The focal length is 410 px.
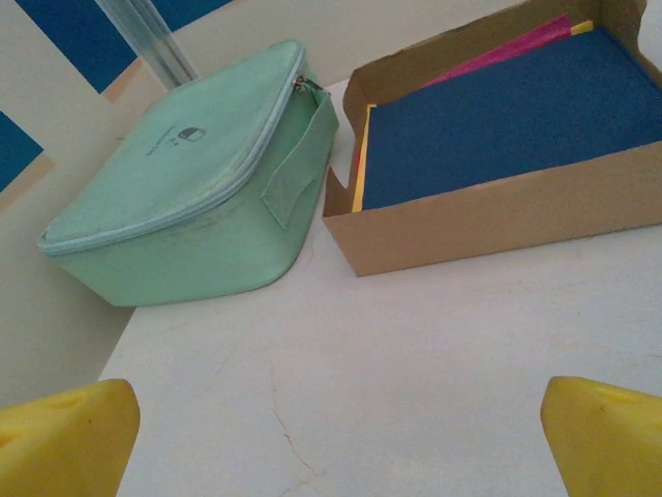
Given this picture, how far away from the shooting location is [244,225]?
284 mm

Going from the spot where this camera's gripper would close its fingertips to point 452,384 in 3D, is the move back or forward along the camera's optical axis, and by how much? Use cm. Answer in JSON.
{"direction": "forward", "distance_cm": 11.4}

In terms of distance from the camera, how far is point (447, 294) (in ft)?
0.804

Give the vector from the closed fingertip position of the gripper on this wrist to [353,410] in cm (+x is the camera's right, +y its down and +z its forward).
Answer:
(1.0, 5.4, 12.8)

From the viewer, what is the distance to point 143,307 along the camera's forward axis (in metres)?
0.375

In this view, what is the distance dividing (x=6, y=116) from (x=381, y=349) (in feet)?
1.296

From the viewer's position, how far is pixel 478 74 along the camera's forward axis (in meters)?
0.356

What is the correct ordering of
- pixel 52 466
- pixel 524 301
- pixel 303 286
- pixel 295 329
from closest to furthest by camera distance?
pixel 52 466, pixel 524 301, pixel 295 329, pixel 303 286

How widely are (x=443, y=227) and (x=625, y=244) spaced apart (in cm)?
9.6

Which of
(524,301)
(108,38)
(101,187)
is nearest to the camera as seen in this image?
(524,301)

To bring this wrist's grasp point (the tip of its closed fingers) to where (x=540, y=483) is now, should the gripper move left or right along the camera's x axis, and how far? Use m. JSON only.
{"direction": "right", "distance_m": 0.084}

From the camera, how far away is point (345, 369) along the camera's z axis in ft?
0.789

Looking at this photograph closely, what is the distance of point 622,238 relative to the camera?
219 mm

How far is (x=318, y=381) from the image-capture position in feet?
0.798

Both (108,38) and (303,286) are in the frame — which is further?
(108,38)

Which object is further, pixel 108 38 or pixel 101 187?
pixel 108 38

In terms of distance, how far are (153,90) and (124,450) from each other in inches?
21.99

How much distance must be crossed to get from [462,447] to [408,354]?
0.057 metres

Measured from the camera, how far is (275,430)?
9.20 inches

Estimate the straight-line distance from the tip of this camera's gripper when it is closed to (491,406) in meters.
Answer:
0.131

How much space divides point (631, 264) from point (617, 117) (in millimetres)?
108

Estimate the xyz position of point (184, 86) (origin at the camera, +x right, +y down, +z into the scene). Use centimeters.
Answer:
(-17.2, -18.8, 47.2)

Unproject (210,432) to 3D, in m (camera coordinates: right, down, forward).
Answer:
(-0.075, 0.115, 0.251)

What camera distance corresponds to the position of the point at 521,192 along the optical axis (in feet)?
0.687

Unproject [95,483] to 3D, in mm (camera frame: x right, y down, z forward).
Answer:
(-47, 47, 80)

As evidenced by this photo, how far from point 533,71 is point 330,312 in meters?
0.251
